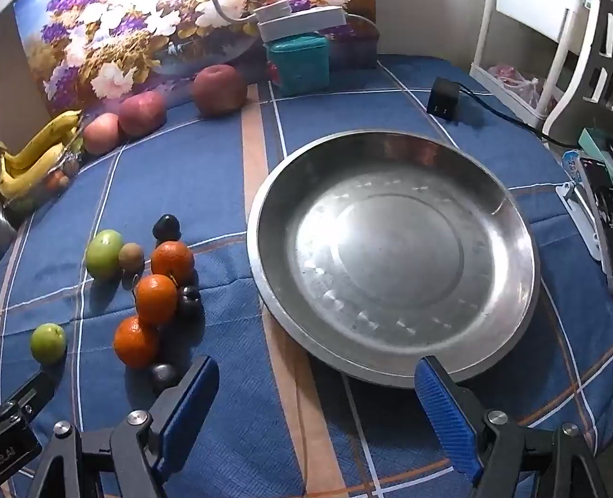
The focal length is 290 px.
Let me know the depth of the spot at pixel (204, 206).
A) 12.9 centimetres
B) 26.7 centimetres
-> B
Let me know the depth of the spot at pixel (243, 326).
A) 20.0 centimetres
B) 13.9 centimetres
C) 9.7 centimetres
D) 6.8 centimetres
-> A
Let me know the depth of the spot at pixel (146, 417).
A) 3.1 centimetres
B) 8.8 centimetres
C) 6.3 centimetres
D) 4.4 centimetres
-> C
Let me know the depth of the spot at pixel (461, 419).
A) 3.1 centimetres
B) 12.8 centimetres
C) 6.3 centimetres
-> C
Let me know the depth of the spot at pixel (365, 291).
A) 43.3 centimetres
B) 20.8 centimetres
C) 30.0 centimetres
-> B
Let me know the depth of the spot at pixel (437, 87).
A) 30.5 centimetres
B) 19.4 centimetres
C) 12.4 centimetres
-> A
